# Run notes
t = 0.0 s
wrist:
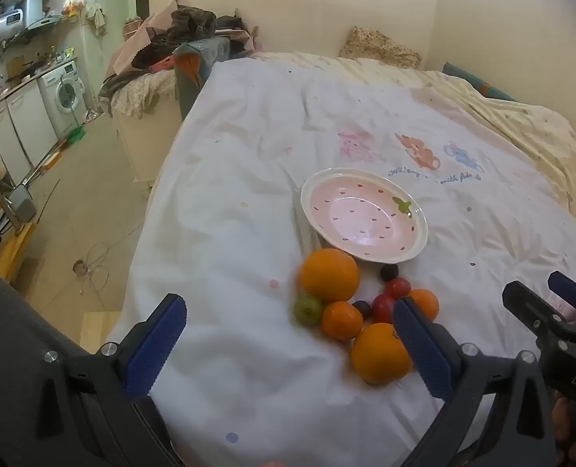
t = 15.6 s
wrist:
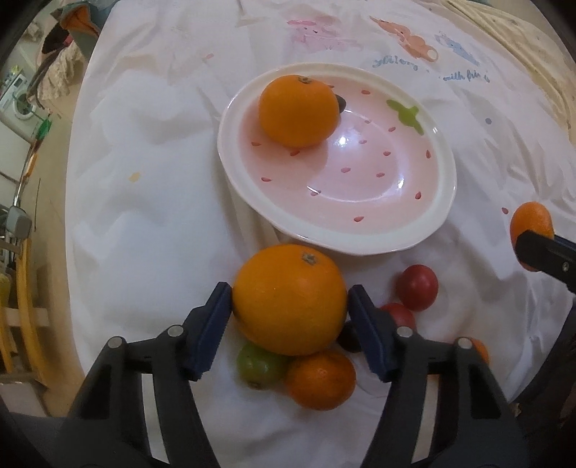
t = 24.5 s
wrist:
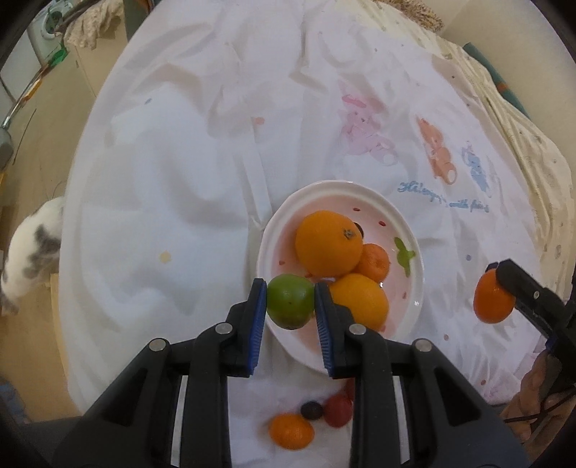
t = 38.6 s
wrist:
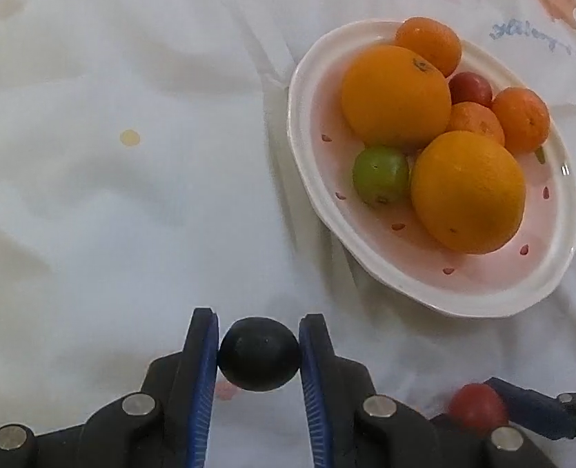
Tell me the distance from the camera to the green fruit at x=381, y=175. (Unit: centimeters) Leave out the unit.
21.2
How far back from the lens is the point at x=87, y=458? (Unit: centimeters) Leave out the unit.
6.0
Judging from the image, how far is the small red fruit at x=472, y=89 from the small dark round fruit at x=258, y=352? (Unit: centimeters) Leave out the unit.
22.0
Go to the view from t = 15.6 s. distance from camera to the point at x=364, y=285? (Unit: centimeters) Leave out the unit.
14.2
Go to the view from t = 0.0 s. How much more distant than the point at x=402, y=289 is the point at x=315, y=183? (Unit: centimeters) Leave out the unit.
11.6
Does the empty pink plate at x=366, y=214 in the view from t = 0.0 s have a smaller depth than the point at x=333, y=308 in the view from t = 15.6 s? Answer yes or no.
no
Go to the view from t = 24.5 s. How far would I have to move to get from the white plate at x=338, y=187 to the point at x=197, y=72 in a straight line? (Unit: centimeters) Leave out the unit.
22.5
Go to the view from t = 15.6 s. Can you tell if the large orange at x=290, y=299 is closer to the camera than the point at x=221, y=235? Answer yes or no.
yes
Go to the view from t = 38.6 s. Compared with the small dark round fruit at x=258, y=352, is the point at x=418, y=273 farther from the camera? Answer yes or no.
yes
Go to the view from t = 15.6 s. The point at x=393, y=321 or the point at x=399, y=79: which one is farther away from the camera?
point at x=399, y=79
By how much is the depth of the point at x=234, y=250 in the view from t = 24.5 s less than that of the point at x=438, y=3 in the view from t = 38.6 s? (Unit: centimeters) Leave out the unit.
10.6
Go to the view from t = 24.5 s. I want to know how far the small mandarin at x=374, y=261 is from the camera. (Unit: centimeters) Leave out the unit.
20.6
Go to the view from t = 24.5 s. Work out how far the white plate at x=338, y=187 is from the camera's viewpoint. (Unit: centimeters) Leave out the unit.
22.8
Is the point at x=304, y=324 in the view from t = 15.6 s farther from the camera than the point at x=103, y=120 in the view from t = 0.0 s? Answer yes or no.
no
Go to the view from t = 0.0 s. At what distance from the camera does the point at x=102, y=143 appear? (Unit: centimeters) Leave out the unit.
142.9
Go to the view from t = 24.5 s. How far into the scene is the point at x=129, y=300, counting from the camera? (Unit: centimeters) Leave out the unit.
14.2
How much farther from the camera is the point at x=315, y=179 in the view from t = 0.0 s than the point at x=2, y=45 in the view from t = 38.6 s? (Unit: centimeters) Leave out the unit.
17.2
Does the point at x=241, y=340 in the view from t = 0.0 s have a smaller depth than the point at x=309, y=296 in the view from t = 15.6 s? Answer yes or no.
no
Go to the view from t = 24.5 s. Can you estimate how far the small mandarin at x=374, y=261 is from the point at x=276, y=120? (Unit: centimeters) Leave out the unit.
18.7
